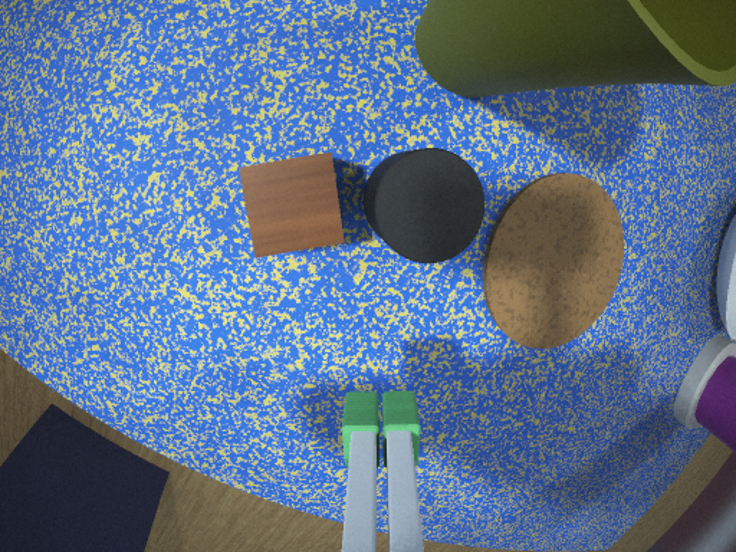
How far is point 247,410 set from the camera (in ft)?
0.535

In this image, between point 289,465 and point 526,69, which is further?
point 289,465

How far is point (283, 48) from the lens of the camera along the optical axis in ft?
0.400

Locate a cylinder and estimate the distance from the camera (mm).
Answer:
[424,204], 122 mm

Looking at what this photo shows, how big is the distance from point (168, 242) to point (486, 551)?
2.090 meters

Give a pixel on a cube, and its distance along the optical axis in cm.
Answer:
(292, 204), 11.2 cm

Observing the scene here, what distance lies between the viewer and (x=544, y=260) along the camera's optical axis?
0.162m

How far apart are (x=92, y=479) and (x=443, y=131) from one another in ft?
4.187

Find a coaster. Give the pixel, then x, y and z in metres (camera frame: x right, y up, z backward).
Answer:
[552, 260], at (0.089, 0.007, -0.163)

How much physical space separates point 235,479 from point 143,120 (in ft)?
0.606

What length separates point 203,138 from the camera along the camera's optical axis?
0.127 meters

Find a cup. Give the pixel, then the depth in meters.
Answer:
(575, 43), 0.055 meters

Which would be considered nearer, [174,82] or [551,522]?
[174,82]

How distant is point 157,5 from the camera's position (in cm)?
10.6

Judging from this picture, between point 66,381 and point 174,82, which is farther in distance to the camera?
point 66,381

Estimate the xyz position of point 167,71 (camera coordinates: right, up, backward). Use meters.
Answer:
(-0.080, 0.081, -0.116)

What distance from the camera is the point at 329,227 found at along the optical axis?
116 millimetres

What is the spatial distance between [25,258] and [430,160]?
0.617 feet

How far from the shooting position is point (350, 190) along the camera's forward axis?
0.143 meters

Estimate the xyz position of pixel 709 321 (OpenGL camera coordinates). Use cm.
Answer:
(28.7, -3.8, -21.5)

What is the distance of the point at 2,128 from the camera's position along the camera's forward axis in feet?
0.338
